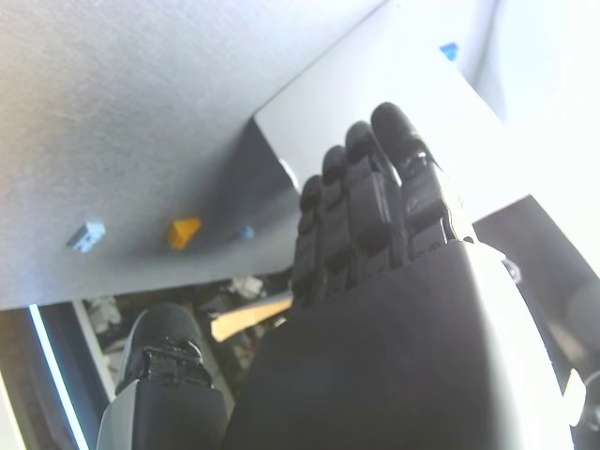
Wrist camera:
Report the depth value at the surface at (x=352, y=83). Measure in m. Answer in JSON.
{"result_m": 0.235}
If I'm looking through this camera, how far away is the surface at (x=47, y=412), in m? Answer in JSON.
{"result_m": 0.479}
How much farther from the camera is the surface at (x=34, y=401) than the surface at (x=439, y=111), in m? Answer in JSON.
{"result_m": 0.263}
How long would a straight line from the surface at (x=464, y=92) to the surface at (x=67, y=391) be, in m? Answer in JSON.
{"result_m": 0.713}
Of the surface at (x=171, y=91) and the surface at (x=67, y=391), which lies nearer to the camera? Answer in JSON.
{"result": "surface at (x=171, y=91)"}
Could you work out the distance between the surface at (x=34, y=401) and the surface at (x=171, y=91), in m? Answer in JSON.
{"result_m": 0.569}
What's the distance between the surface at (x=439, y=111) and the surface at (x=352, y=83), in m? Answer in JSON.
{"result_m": 0.069}
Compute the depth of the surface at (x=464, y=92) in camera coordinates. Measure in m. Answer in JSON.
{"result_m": 0.206}
